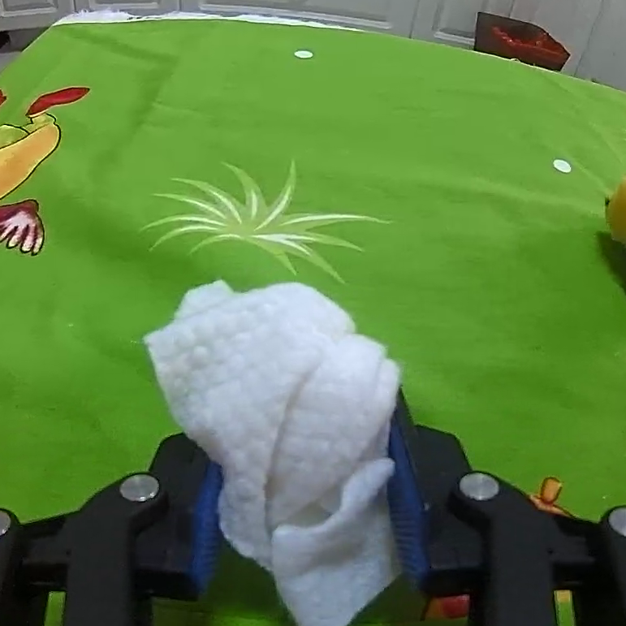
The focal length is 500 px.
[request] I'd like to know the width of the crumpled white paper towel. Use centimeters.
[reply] 3.6 cm
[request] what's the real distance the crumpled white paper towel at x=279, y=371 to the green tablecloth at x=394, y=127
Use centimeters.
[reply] 16.4 cm
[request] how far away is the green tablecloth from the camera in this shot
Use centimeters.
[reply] 22.3 cm
